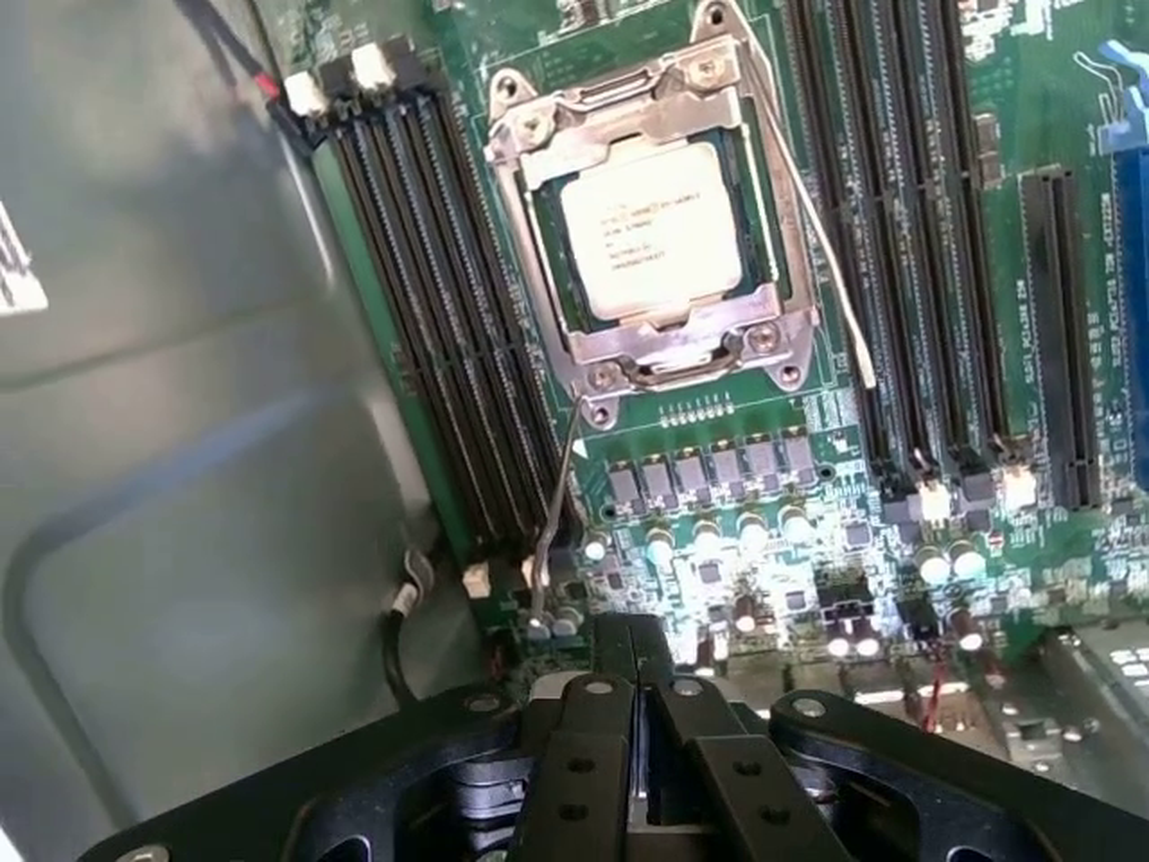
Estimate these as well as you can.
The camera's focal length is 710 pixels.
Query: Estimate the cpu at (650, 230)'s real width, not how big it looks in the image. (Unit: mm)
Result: approximately 43 mm
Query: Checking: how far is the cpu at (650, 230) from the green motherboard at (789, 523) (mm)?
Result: approximately 92 mm
